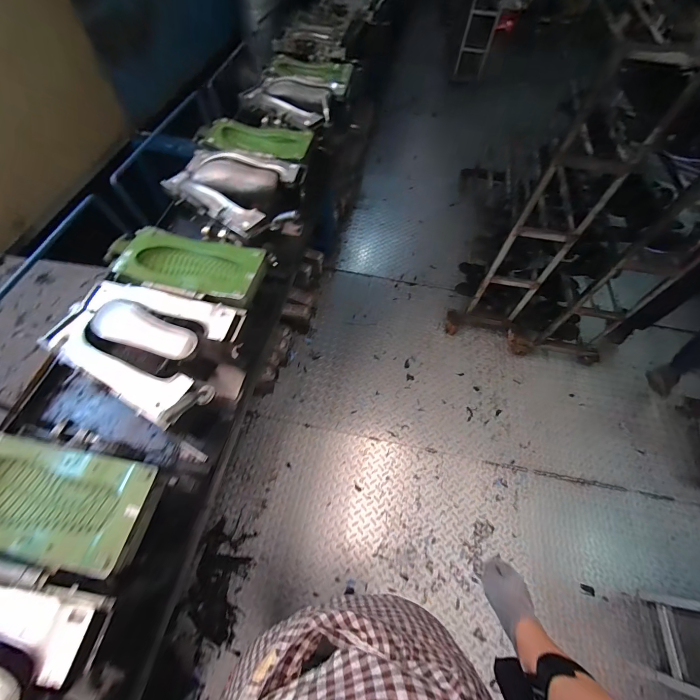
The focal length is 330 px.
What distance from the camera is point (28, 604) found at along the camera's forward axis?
50.4 centimetres

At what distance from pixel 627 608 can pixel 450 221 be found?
205.8cm

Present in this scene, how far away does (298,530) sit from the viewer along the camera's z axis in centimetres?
130.6

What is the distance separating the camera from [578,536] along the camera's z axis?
52.76 inches

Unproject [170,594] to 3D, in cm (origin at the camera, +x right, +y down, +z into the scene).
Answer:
(-37.8, 51.3, 68.6)

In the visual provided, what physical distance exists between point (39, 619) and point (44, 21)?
191.1 centimetres

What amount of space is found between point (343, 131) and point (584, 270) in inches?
51.09

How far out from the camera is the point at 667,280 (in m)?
1.274

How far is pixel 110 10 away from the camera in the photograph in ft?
4.565

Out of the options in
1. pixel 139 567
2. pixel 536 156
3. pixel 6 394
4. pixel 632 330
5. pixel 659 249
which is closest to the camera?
pixel 139 567

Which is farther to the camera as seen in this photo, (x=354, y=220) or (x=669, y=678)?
(x=354, y=220)

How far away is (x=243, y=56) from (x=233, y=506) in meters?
2.630

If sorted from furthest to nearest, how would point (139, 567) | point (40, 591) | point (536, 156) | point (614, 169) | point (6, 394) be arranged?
1. point (536, 156)
2. point (614, 169)
3. point (6, 394)
4. point (139, 567)
5. point (40, 591)

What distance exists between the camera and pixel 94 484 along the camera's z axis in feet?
2.027

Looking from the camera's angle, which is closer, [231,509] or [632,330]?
[231,509]

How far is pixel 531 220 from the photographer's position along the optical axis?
135.1 centimetres

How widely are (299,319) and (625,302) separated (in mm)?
1454

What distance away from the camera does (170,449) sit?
787 millimetres

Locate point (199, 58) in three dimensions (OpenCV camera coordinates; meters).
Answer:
(-0.847, -1.644, 1.840)

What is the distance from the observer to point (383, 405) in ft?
5.101

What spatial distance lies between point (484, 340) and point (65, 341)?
5.661 ft

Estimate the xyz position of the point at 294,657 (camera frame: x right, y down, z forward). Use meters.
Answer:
(-0.064, 0.358, 0.381)
